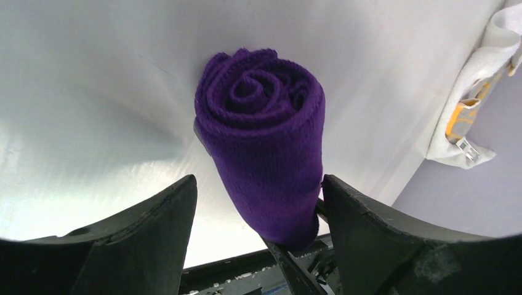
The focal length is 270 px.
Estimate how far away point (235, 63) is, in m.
0.129
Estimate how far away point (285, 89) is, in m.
0.116
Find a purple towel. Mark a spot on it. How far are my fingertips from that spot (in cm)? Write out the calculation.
Where the fingertips would meet: at (259, 180), depth ≈ 14.9 cm
Purple towel: at (261, 141), depth ≈ 10.3 cm
Ahead = object depth - fingertip depth = 10.3 - 14.9 = -4.6 cm
Right of the fingertips ≈ 0.1 cm
Down from the fingertips ≈ -2.0 cm
Straight-line distance = √(ahead² + right² + down²) = √((-4.6)² + 0.1² + (-2.0)²) = 5.0 cm
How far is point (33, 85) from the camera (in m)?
0.096
